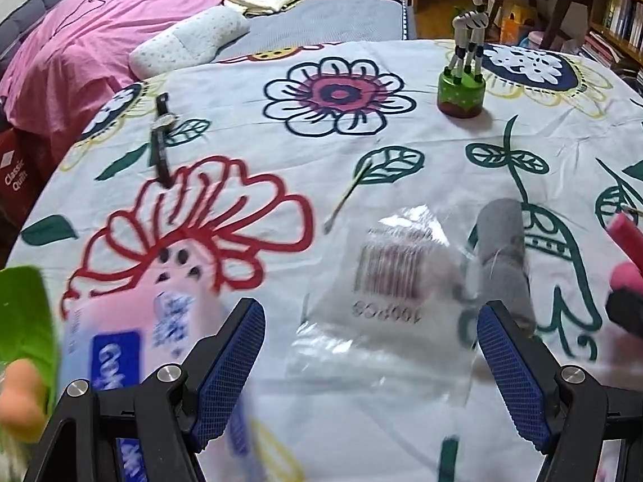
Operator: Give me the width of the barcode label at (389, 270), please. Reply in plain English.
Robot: A grasp on the barcode label at (389, 270) requires a jaw opening of about 0.032 m.
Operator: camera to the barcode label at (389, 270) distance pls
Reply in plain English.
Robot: Seen from the camera, the barcode label at (389, 270) lies at a depth of 0.172 m.
